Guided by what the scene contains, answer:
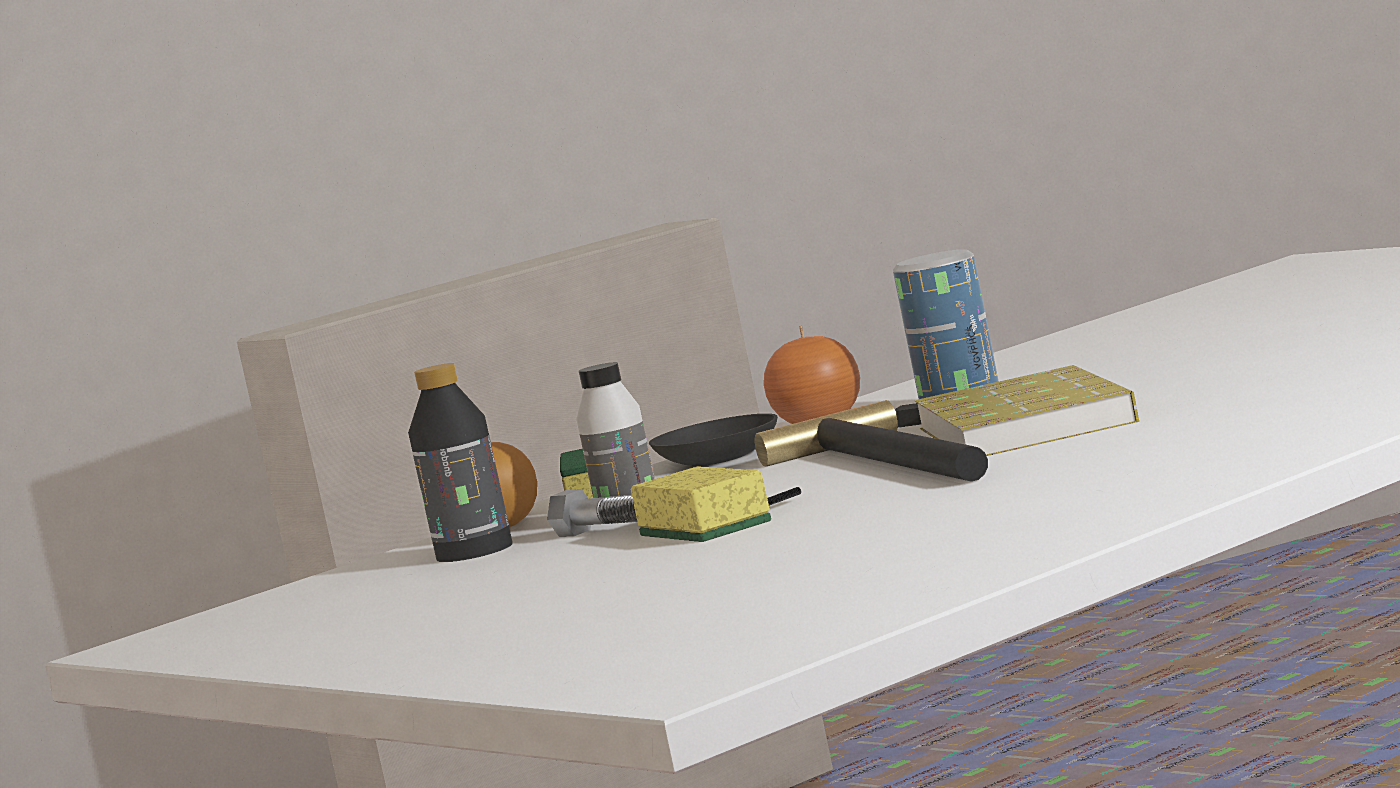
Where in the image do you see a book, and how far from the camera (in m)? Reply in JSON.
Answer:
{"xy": [1028, 410], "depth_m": 2.385}

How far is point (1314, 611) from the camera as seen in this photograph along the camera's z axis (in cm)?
513.1

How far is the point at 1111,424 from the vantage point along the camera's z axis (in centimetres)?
237.8

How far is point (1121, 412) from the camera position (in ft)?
7.80

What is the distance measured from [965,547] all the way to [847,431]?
0.43 metres

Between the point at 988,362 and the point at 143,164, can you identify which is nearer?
the point at 988,362

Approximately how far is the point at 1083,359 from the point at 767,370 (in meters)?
0.28

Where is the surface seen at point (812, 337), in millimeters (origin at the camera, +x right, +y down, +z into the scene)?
(92, -46, 2674)

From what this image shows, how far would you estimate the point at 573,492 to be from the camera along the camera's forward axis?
7.865 feet

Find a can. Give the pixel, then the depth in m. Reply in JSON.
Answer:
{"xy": [945, 322], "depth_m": 2.591}

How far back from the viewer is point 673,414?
4603mm

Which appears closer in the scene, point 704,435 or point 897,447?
point 897,447

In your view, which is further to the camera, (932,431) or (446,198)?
(446,198)

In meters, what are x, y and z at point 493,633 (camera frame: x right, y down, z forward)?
(-0.132, 0.153, 2.092)

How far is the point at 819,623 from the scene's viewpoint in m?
1.92

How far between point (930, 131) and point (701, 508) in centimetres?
324.3

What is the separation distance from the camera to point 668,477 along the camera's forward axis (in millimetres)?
2337

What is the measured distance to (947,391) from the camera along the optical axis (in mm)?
2600

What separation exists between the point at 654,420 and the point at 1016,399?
2.15 metres
